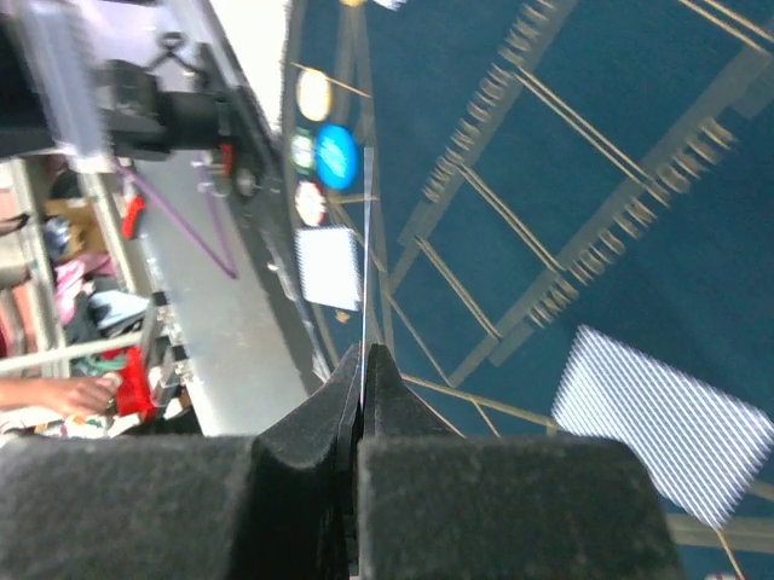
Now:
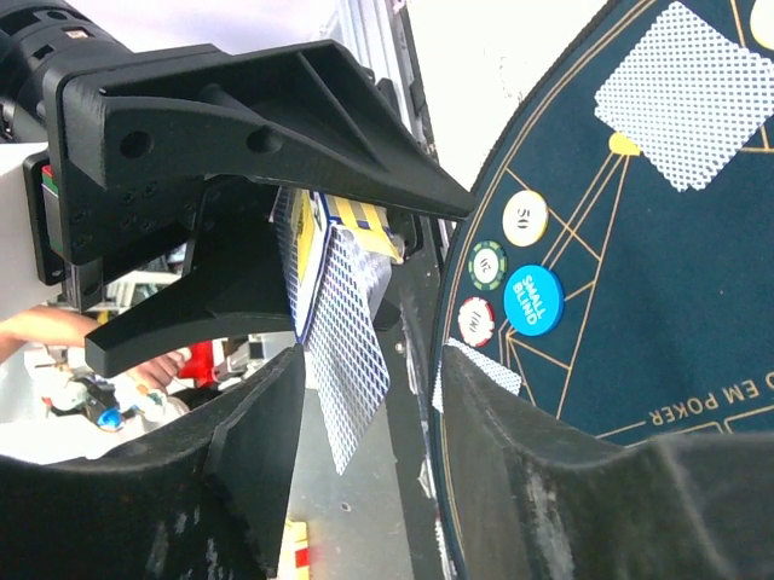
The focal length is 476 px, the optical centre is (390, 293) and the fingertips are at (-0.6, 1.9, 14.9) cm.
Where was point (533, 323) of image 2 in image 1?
[345, 175]
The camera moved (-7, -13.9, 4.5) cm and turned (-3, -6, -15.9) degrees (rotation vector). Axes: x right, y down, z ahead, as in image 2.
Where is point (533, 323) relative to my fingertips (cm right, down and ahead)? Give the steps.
Same point in image 1: (345, 175)
Lens distortion: small
With the camera's turn undone = (345, 175) rotated by (3, 6, 15.9) degrees = (432, 148)
Parallax in y = 148 − 323 = -175 px
Pixels from centre = 148 − 293 = -145 px
Depth = (focal length × move down − pixels from centre × move ahead) ÷ parallax = (476 × (-13.9) − (-145) × 4.5) ÷ (-175) = (-6616.4 − (-652.5)) ÷ (-175) = -5963.9 ÷ (-175) = 34.1 cm
Right of the camera = (x − centre x) × depth ÷ focal length = (533 − 390) × 34.1 ÷ 476 = 10.2 cm
Down from the camera = (y − centre y) × depth ÷ focal length = (323 − 293) × 34.1 ÷ 476 = 2.1 cm
From the fingertips = (right, down, depth) − fingertips = (10.2, 2.1, 34.1) − (-0.6, 1.9, 14.9) = (10.8, 0.2, 19.2) cm
Is that point where the fingertips would close? no
